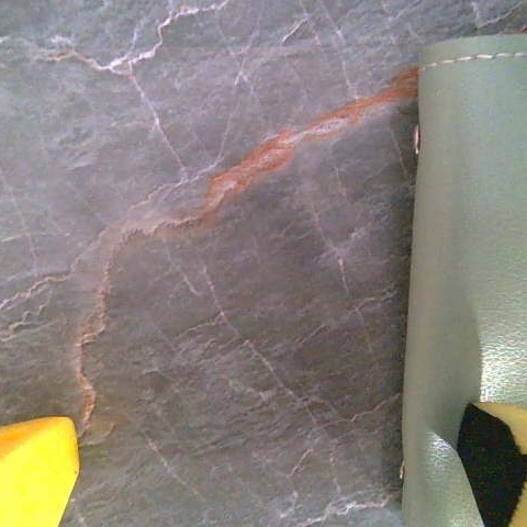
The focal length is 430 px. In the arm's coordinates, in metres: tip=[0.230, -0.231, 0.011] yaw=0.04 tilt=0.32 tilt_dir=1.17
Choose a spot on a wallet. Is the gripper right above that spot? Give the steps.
Wallet: pixel (513, 324)
Where the gripper would land: (265, 415)
Offset right in the picture: about 0.047 m
Offset up in the picture: about 0.023 m
Picture right, in the arm's axes = (cos(yaw), sin(yaw)) = (cos(0.04), sin(0.04)) = (0.999, 0.040)
Picture up, in the arm's axes = (-sin(yaw), cos(yaw)) = (-0.040, 0.999)
Move = offset right * picture right + offset up * picture up = 0.047 * (0.999, 0.040) + 0.023 * (-0.040, 0.999) = (0.046, 0.025) m
New position = tip + move = (0.230, -0.231) + (0.046, 0.025) = (0.276, -0.206) m
Distance to move = sqrt(0.046^2 + 0.025^2) = 0.052 m
Lined up (within 0.02 m)? 0.052 >= 0.02, so no
